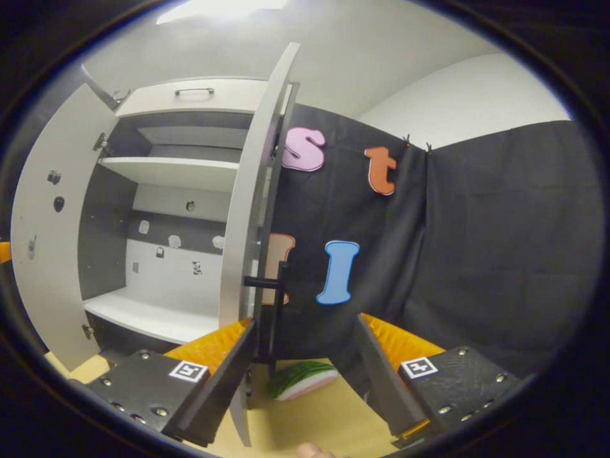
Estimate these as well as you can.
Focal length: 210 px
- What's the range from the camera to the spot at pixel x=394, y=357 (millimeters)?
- 79 millimeters.
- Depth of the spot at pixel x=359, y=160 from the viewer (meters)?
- 0.851 meters.
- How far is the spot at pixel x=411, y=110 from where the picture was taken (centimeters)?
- 127.9 centimeters.
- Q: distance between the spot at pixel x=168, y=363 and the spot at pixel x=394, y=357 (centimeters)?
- 11.2 centimeters.
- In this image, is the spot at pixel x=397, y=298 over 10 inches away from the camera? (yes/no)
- Yes.
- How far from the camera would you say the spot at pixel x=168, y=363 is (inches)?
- 2.3 inches.
